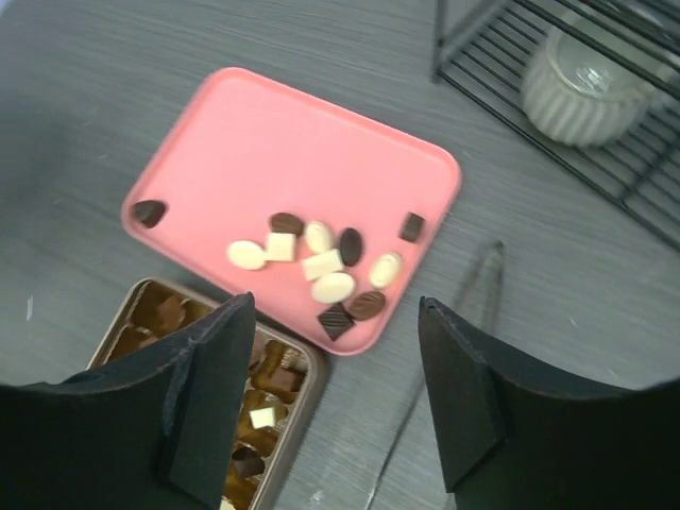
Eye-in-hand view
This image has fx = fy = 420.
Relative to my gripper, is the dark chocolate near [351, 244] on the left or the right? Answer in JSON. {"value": "right"}
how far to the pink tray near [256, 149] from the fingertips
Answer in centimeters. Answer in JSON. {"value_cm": 33.7}
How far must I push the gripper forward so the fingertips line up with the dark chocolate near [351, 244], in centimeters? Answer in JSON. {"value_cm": 17.3}
